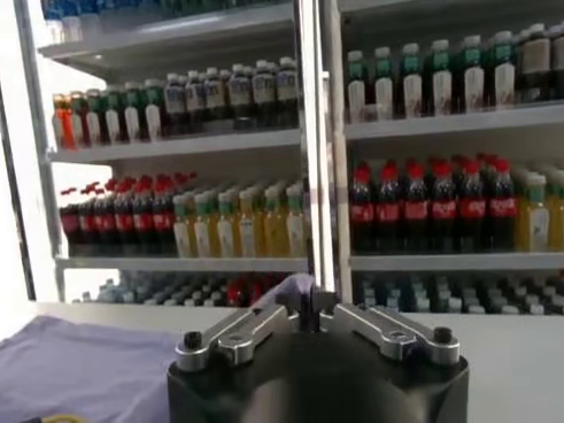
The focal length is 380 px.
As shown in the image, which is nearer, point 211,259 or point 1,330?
point 1,330

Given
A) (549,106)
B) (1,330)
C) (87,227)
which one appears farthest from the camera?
(87,227)

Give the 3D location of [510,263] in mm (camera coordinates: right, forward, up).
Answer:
(571, 924, -131)

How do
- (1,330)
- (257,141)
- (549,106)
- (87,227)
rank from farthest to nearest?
1. (87,227)
2. (257,141)
3. (549,106)
4. (1,330)

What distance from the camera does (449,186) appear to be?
97.0cm

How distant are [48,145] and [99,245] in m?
0.41

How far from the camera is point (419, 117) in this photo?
966 millimetres

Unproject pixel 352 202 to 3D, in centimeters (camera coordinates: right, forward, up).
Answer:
(19.3, 104.3, 2.3)

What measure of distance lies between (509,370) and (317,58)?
2.485ft

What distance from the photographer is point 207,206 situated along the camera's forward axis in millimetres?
1171

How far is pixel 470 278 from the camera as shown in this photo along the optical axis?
115.4 centimetres

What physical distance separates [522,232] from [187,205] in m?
0.94

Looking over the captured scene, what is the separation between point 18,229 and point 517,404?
1.39 m

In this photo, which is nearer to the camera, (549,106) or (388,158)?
(549,106)

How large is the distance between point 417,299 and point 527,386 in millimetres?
707

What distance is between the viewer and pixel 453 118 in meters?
0.94

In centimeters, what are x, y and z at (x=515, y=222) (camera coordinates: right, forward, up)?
(59.6, 94.6, -2.8)

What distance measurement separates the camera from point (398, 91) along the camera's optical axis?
3.333 feet

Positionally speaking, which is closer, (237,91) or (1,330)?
(1,330)

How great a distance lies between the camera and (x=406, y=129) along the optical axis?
3.209 ft

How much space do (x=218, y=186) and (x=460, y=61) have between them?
2.650ft

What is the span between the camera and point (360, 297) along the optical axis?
1161 mm

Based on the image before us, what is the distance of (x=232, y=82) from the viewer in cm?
111.6
